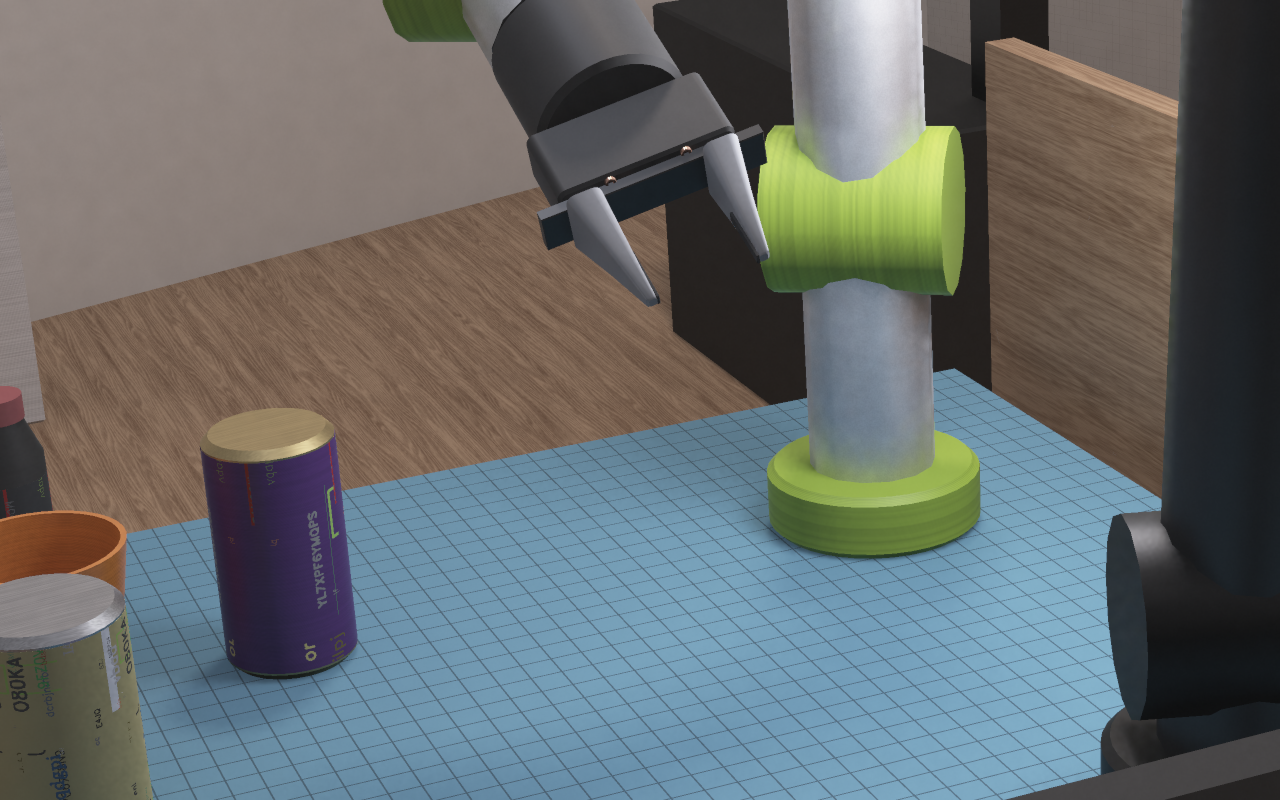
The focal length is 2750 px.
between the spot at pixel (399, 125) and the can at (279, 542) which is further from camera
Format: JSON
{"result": "spot at pixel (399, 125)"}

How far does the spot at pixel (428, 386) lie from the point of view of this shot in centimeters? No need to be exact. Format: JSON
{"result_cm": 368}

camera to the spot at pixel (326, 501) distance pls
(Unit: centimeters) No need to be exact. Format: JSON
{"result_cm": 134}

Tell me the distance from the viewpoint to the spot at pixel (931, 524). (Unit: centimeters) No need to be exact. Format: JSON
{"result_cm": 145}

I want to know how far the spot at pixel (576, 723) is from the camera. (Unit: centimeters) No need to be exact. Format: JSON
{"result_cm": 130}

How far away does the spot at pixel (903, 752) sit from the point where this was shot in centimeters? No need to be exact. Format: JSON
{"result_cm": 125}

